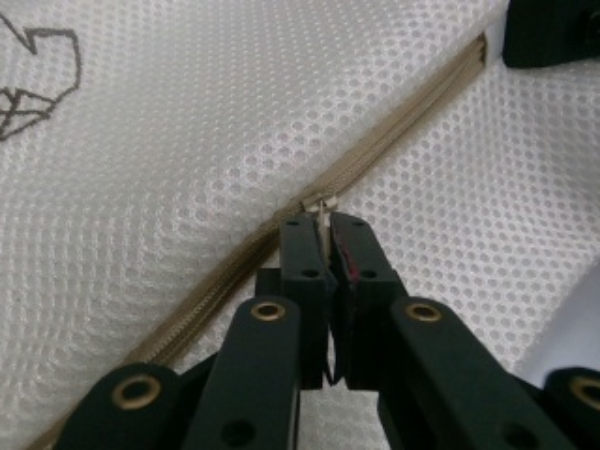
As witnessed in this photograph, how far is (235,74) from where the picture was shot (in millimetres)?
149

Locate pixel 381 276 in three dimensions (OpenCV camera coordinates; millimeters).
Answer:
(15, 9, 75)

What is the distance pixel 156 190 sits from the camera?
0.11 meters

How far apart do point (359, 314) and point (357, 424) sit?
40 millimetres

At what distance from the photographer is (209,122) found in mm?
134

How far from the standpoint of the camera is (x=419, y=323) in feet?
0.21

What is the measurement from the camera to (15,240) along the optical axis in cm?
11.1

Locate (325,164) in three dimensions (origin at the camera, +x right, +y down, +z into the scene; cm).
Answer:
(0.7, -1.6, 10.7)

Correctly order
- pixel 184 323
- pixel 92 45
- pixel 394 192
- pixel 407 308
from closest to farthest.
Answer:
pixel 407 308 → pixel 184 323 → pixel 394 192 → pixel 92 45

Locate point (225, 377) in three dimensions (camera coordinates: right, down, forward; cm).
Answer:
(-1.0, 2.0, 5.3)

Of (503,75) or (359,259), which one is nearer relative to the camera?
(359,259)

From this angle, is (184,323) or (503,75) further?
(503,75)

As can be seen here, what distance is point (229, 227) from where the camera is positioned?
99 millimetres

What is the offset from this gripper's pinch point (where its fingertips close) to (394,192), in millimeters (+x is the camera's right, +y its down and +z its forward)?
(25, -18, 12)

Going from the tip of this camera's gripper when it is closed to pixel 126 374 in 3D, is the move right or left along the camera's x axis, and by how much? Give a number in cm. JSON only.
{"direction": "left", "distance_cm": 2.9}

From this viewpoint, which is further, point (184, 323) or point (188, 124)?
point (188, 124)

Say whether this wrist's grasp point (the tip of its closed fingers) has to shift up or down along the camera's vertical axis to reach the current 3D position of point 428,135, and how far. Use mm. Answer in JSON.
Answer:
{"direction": "up", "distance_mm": 36}

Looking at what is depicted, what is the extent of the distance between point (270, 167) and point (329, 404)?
0.06m

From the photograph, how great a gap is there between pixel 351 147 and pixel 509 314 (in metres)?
0.07

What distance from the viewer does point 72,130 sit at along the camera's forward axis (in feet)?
0.46

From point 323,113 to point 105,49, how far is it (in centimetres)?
11.5

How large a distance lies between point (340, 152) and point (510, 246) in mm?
66

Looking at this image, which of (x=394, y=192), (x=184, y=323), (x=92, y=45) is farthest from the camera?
(x=92, y=45)

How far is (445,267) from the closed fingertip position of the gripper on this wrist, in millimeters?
42

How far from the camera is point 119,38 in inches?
6.64

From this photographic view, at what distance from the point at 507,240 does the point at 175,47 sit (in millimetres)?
149

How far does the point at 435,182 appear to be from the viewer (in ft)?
0.43
